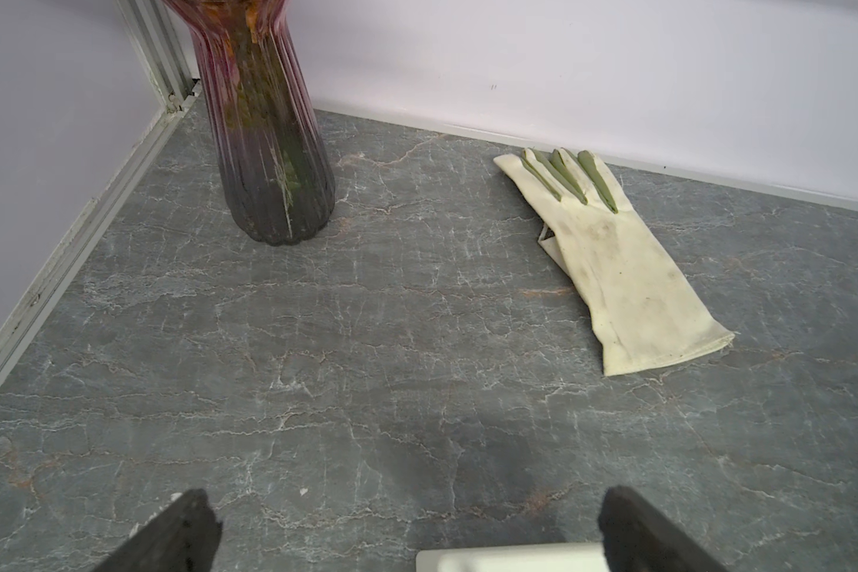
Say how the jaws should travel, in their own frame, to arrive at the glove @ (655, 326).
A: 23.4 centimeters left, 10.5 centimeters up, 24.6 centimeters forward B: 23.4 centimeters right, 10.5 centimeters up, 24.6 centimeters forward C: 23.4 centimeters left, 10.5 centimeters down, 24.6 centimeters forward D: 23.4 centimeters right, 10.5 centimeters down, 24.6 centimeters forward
D
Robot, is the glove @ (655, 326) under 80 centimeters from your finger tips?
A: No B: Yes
B
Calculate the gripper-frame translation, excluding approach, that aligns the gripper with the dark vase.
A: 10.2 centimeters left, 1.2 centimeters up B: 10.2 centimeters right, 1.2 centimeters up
A
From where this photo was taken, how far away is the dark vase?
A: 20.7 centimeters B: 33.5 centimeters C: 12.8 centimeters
B
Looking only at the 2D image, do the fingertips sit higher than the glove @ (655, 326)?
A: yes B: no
B
